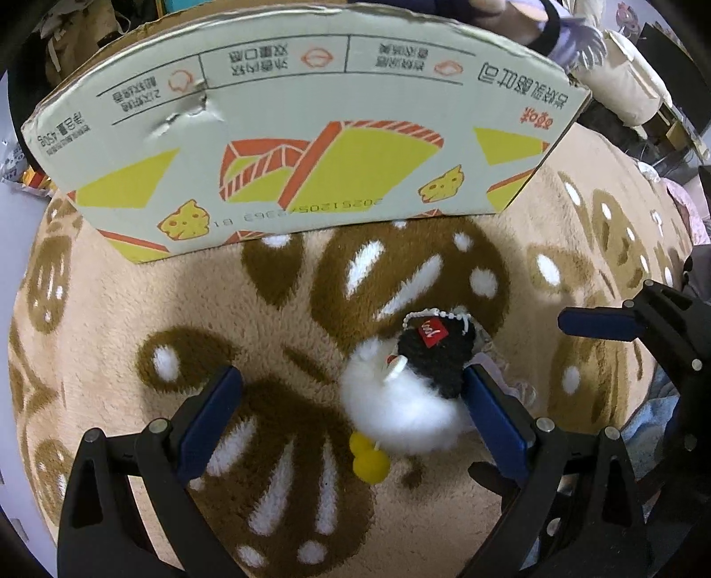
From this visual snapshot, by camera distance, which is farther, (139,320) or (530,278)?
(530,278)

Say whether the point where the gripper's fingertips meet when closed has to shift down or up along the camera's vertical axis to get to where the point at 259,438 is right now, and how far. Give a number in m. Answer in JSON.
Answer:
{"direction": "down", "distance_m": 0.034}

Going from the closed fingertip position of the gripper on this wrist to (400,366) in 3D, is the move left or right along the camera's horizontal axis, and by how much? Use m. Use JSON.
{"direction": "right", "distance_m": 0.018}

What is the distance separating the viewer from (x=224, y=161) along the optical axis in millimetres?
83

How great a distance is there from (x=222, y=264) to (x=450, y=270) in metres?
0.127

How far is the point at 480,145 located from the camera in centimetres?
10.0

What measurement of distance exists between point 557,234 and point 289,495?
262 mm

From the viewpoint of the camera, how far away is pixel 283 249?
139 mm

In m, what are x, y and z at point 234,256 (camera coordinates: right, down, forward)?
(-0.061, -0.017, 0.134)

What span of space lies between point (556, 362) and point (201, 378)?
21.3 cm

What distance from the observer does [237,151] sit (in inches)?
3.19

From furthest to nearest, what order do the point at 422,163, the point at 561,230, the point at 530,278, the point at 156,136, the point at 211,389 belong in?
1. the point at 561,230
2. the point at 530,278
3. the point at 422,163
4. the point at 211,389
5. the point at 156,136

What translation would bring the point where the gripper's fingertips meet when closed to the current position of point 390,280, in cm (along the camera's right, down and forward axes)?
(2.1, -4.0, 1.5)

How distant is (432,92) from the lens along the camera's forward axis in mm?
72

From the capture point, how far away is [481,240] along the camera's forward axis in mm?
162

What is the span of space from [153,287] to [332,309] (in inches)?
4.06

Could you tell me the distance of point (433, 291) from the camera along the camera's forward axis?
147mm

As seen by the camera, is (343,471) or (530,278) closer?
(343,471)

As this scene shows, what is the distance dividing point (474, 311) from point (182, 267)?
165mm

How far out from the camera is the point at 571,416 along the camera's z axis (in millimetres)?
131

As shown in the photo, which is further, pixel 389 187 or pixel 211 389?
pixel 389 187

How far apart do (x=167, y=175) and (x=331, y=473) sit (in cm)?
14.7

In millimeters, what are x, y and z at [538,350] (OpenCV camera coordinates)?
(120, 39, 144)

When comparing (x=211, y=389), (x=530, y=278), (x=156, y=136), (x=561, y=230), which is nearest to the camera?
(x=156, y=136)

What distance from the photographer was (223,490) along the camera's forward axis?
0.097 meters

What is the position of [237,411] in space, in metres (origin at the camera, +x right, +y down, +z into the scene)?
(-0.053, 0.057, 0.111)

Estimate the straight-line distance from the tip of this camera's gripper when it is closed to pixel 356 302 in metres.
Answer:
0.029
